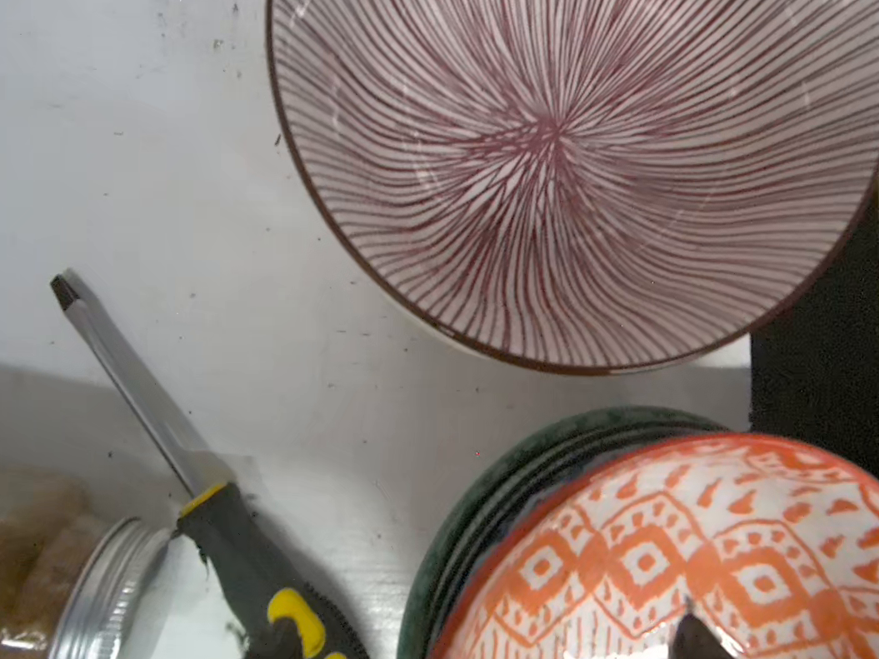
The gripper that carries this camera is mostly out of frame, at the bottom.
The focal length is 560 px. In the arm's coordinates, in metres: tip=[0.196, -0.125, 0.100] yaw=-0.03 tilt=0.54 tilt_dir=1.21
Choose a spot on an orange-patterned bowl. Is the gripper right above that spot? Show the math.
Orange-patterned bowl: pixel (768, 577)
Spot straight below the gripper: (470, 624)
Gap right in the picture ≈ 0.075 m
Gap up in the picture ≈ -0.005 m (as if seen from straight overhead; perspective puts the point's pixel above the landing spot)
Picture right, in the arm's axes = (cos(yaw), sin(yaw)) = (cos(-0.03), sin(-0.03)) = (1.000, -0.030)
Picture up, in the arm's axes = (-sin(yaw), cos(yaw)) = (0.030, 1.000)
Move = gap right × picture right + gap up × picture up = 0.075 × (1.000, -0.030) + (-0.005) × (0.030, 1.000) = (0.075, -0.007) m
Goal = tip + move = (0.196, -0.125) + (0.075, -0.007) = (0.271, -0.132) m
Distance to move = √(0.075² + (-0.007)²) = 0.075 m
Lined up (within 0.02 m)? 0.075 ≥ 0.02, so no
